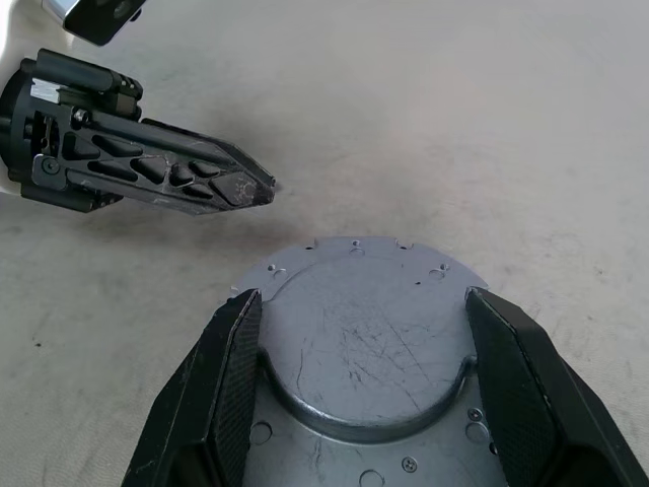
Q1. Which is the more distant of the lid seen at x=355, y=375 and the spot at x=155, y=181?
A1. The spot at x=155, y=181.

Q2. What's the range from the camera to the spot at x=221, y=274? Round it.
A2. 19 centimetres.

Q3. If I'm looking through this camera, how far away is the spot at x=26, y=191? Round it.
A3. 16 centimetres.

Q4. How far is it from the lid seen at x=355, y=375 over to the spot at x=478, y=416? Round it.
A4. 3 centimetres.

